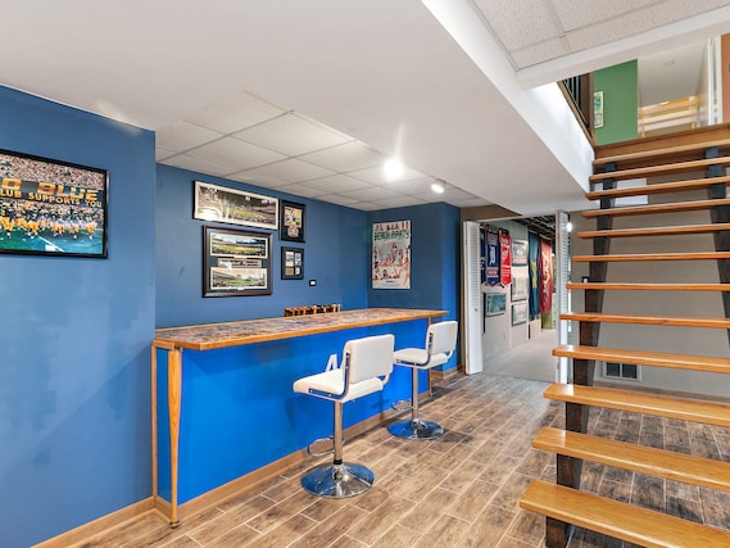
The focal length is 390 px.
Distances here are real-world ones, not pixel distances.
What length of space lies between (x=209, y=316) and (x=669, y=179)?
5571mm

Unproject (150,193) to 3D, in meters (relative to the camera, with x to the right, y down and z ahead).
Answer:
(-1.42, -0.53, 2.52)

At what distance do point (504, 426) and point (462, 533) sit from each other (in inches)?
74.0

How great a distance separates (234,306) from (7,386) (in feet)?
7.95

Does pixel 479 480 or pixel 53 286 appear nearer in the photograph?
pixel 53 286

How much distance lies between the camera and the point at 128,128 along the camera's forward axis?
7.93ft

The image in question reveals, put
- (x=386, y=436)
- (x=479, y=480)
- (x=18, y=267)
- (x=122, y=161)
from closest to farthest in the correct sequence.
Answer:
1. (x=18, y=267)
2. (x=122, y=161)
3. (x=479, y=480)
4. (x=386, y=436)

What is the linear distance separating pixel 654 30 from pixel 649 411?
77.3 inches

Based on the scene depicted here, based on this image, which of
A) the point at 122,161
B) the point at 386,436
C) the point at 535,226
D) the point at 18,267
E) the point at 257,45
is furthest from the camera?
the point at 535,226

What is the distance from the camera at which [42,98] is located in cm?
207

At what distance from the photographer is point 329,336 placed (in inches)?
138

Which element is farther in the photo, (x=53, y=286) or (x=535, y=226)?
(x=535, y=226)

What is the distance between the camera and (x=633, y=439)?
3684 millimetres

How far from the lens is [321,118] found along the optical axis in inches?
93.9

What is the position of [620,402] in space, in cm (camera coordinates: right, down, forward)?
(146, 74, 229)

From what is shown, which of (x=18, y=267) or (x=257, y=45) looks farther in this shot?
(x=18, y=267)

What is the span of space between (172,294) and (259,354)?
1519 millimetres

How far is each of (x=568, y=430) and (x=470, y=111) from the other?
205cm

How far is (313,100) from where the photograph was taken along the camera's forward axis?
7.01 feet

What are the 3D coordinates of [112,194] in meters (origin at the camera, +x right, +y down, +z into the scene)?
(-1.56, -0.49, 2.34)

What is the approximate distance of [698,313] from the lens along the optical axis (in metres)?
4.72

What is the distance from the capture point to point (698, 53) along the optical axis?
6.03 meters

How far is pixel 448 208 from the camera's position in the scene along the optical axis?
232 inches
